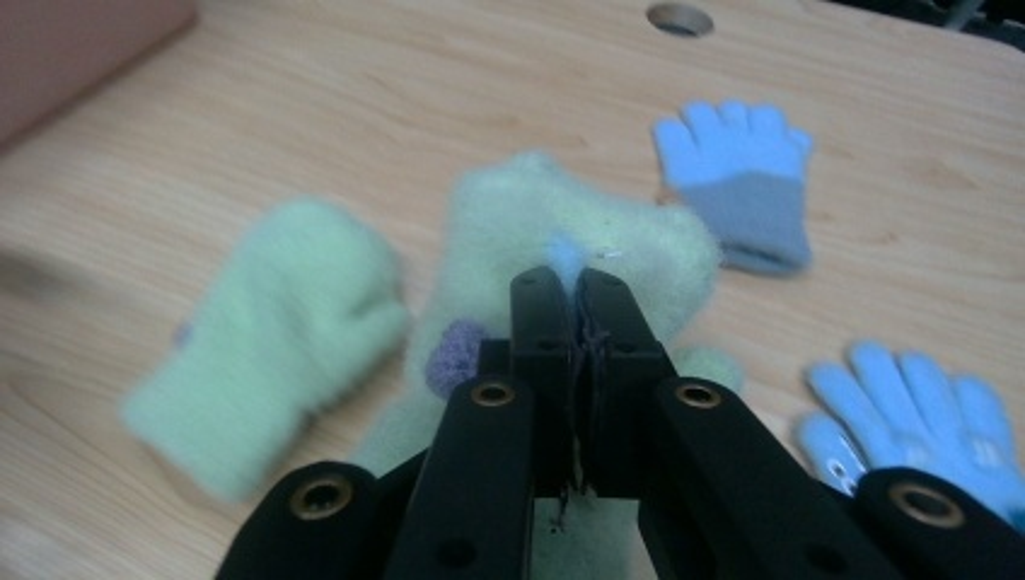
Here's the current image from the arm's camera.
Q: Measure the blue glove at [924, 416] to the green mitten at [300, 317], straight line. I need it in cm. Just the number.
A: 24.1
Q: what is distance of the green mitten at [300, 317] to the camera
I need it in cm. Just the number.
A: 19.4
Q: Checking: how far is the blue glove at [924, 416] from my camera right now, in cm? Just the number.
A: 20.2
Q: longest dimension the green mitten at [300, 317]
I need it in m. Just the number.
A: 0.103
